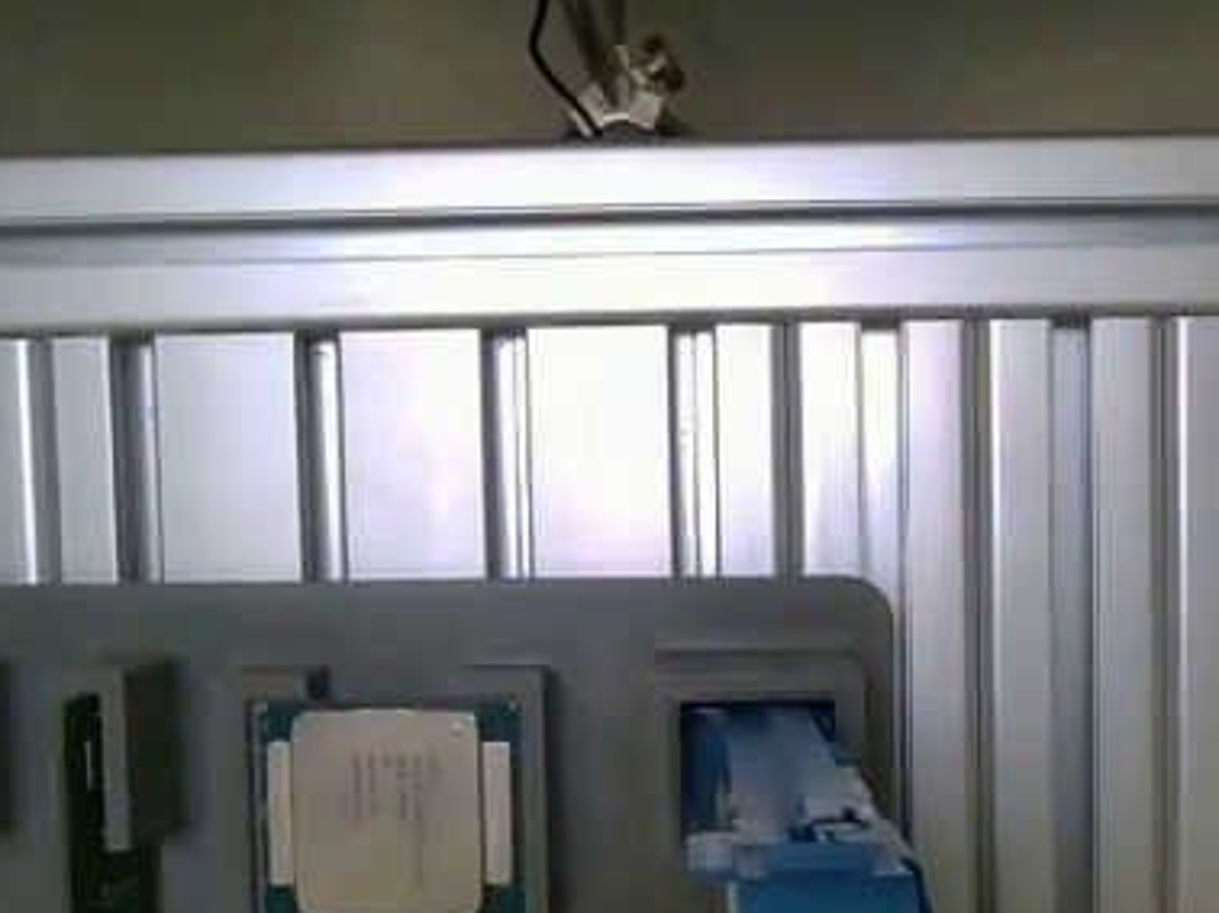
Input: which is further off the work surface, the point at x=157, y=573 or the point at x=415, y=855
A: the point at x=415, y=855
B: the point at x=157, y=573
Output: A
